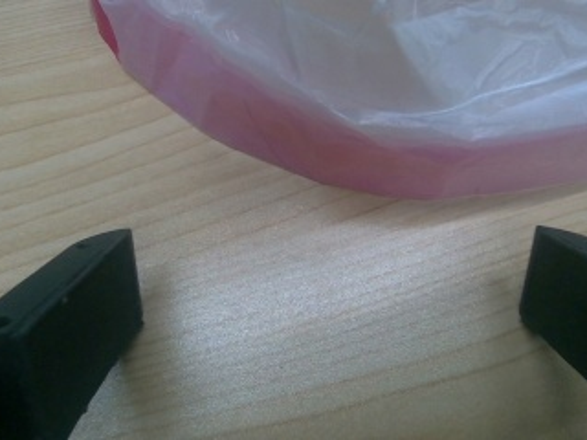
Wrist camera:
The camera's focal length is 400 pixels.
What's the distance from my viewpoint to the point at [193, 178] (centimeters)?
Its depth is about 11.7 centimeters.
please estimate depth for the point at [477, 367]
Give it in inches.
Around 3.8 inches.
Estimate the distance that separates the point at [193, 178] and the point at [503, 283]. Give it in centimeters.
About 9.1 centimeters, straight-line.
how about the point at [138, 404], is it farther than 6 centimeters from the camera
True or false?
True.
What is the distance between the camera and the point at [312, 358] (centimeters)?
The point at [312, 358] sits about 9.6 centimeters away.
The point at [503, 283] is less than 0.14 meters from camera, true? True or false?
True.
